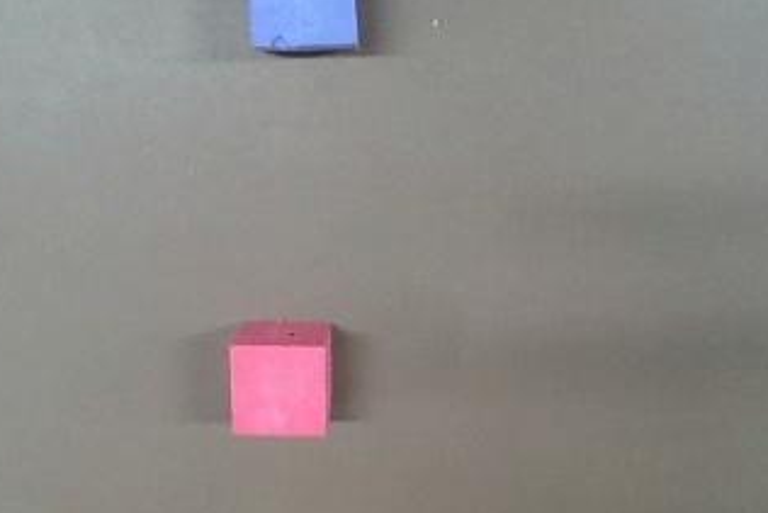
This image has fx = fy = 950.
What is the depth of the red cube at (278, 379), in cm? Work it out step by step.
Real size ≈ 6.6 cm
Opposite edges: (229, 379), (334, 379)
Size in pixels = 334 - 229 = 105 px
Distance from the camera = focal length × real size / size in pixels = 950 × 6.6 / 105 = 59.7 cm
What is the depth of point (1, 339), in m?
0.65
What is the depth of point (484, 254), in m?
0.63
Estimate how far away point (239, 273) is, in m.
0.63
